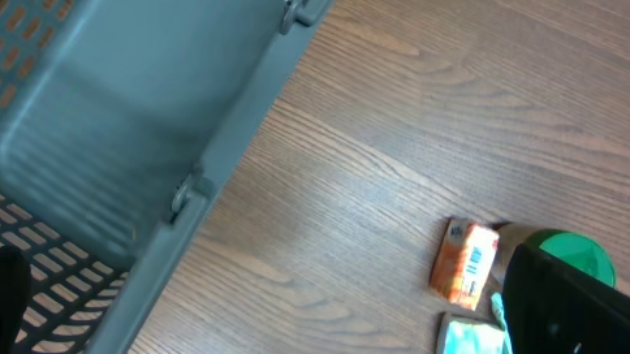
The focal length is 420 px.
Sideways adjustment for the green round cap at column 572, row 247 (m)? right: 0.265 m
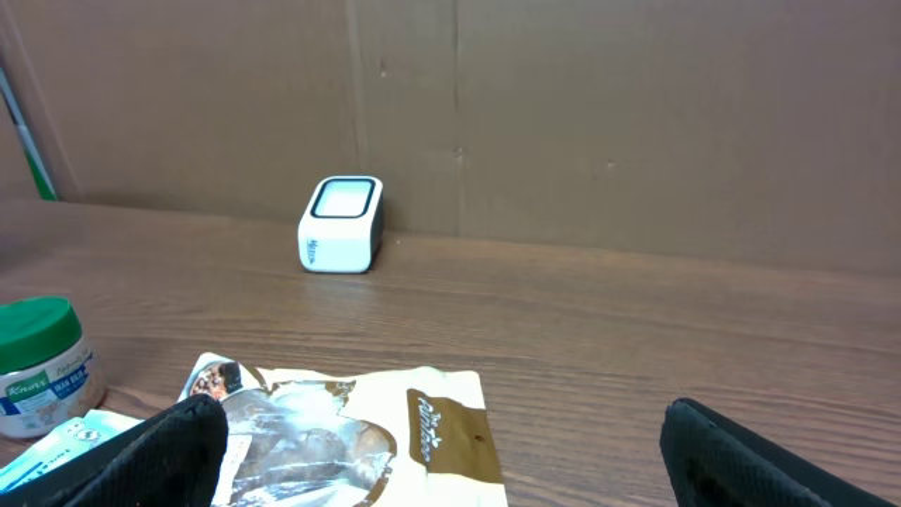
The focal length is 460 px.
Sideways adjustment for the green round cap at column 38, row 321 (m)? left: 0.290 m
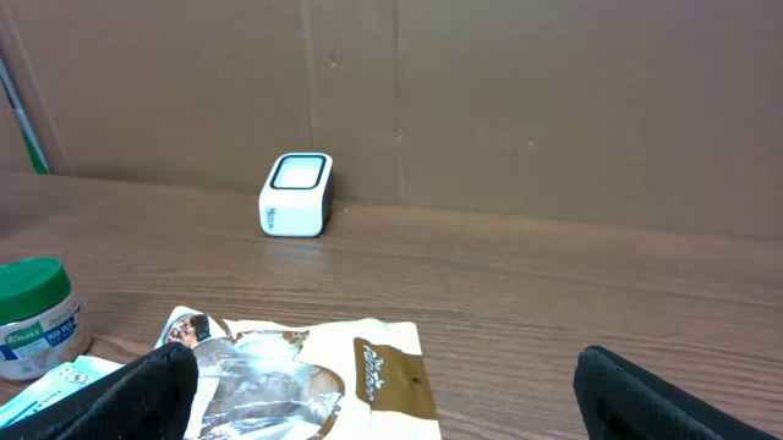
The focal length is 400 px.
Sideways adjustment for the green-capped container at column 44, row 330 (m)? left: 0.282 m
